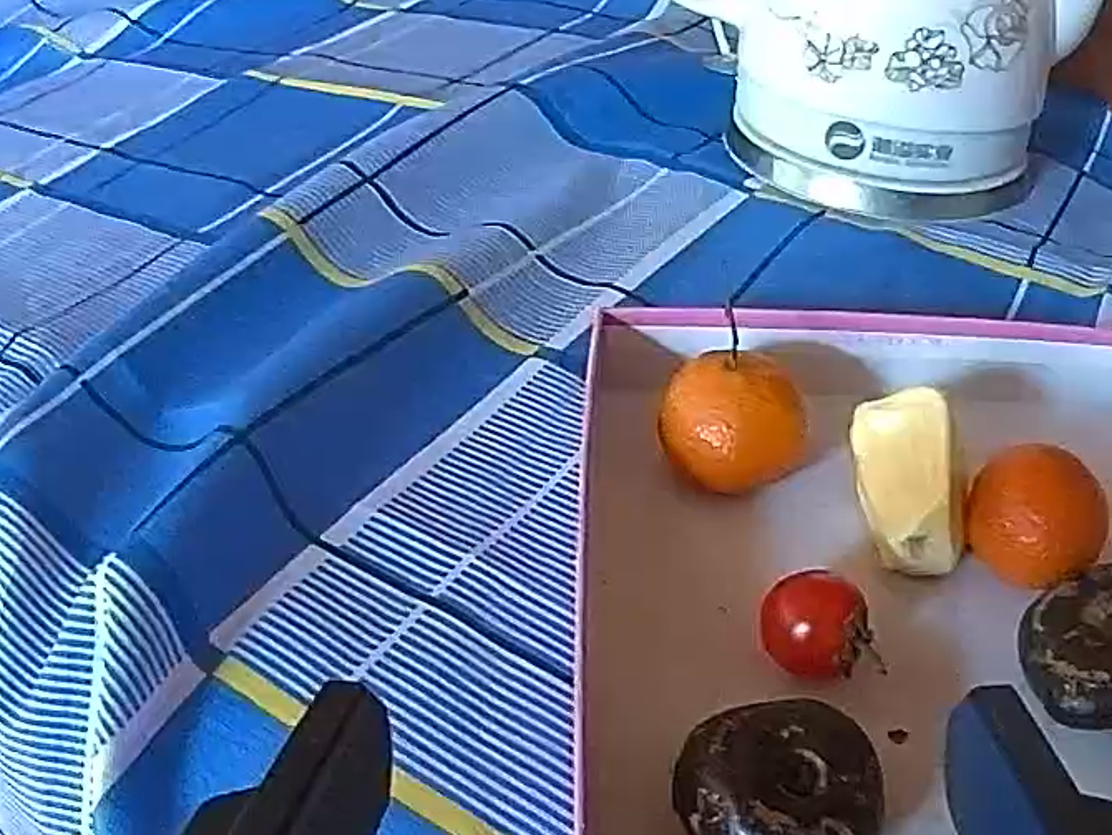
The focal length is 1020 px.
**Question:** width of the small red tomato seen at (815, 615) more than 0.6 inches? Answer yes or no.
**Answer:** yes

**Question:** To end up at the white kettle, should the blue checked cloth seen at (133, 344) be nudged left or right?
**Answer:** right

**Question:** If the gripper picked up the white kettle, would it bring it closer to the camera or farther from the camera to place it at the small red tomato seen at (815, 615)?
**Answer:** closer

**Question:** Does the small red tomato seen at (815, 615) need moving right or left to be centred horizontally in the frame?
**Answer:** left

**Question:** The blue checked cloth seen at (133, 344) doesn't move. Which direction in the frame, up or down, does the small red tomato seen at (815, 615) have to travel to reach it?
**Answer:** up

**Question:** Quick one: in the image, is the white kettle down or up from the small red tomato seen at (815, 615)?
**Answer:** up

